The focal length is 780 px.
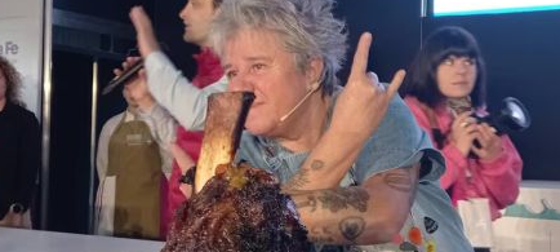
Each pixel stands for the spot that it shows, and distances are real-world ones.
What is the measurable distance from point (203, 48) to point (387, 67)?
87 cm

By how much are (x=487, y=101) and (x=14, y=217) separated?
2.25m

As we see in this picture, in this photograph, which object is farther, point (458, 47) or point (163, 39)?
point (163, 39)

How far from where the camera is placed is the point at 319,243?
5.48ft

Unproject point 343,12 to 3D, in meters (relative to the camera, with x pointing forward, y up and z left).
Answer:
(3.60, 0.52, -0.30)

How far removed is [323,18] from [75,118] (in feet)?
6.84

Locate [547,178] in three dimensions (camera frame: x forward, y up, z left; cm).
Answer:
(316, -22, -109)

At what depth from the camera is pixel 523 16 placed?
10.4ft

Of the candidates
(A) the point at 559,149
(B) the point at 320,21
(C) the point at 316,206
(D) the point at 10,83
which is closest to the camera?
(C) the point at 316,206

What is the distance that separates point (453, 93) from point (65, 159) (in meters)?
2.06

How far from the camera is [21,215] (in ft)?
12.3

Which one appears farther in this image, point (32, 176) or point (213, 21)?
point (32, 176)

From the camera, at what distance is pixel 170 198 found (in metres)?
3.50

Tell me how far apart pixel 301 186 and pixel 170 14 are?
269cm

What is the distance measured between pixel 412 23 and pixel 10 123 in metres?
1.95

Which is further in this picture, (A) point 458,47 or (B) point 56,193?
(B) point 56,193

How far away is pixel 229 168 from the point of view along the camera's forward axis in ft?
3.96

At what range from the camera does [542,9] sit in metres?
3.11

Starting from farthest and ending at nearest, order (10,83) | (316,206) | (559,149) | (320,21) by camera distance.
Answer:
1. (10,83)
2. (559,149)
3. (320,21)
4. (316,206)

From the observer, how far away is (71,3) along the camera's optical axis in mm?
3827

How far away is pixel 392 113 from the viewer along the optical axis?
1.89m

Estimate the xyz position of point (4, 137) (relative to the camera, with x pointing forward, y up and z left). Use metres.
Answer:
(3.76, -0.06, 1.31)

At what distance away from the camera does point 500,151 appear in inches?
125
